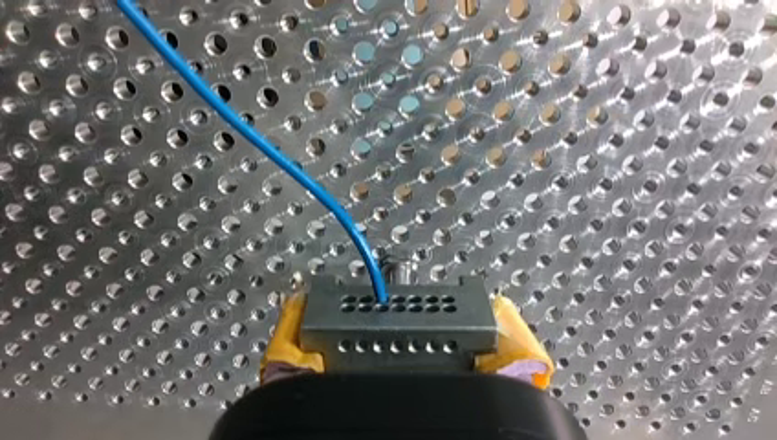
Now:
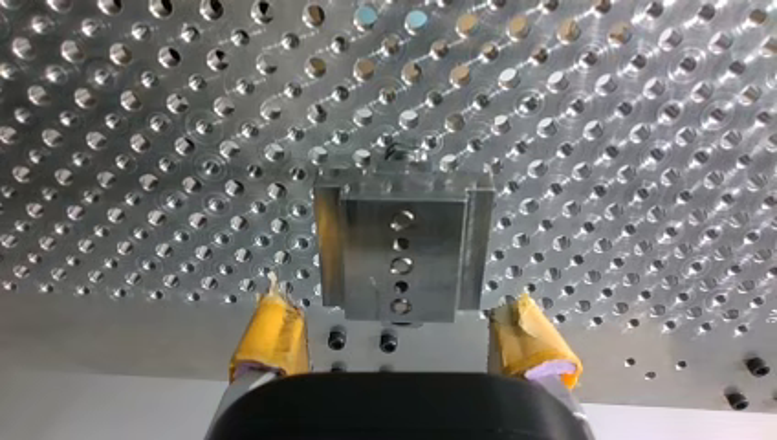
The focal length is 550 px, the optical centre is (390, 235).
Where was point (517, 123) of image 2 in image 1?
[499, 237]
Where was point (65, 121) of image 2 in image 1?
[80, 238]
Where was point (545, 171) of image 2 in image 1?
[527, 279]
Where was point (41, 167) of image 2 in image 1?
[52, 279]
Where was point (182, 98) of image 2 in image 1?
[192, 216]
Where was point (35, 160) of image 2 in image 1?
[48, 273]
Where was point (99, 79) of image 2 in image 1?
[117, 201]
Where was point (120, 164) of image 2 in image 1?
[128, 276]
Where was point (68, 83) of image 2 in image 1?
[87, 204]
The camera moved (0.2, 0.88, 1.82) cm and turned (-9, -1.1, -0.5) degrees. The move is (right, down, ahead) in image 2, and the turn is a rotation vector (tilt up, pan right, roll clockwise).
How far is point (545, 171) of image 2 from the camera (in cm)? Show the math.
In image 1: (527, 279)
Lens distortion: small
With the camera's turn undone = (527, 279) rotated by (9, 1.1, 0.5) degrees = (538, 194)
Disparity in y = 194 - 171 = 23 px
Pixels from centre = 194 - 235 = -41 px
Depth = (focal length × move down - pixels from centre × move ahead) / disparity = (550 × 0.88 - (-41) × 1.82) / 23 = (484 - (-74.62)) / 23 = 558.62 / 23 = 24.3 cm
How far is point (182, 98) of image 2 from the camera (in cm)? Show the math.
In image 1: (192, 216)
Lens distortion: small
With the camera's turn undone = (192, 216) rotated by (9, 1.1, 0.5) degrees = (201, 127)
Disparity in y = 127 - 98 = 29 px
Pixels from centre = 127 - 235 = -108 px
Depth = (focal length × move down - pixels from centre × move ahead) / disparity = (550 × 0.88 - (-108) × 1.82) / 29 = (484 - (-196.56)) / 29 = 680.56 / 29 = 23.5 cm
